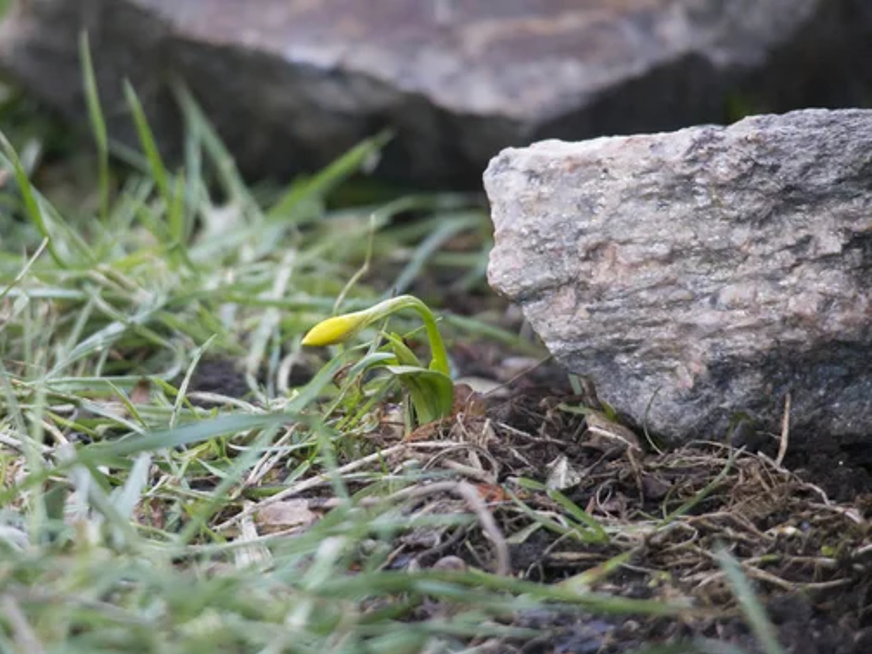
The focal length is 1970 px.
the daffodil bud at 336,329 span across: 0.012 metres
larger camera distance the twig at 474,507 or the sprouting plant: the sprouting plant
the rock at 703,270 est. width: 0.173 metres
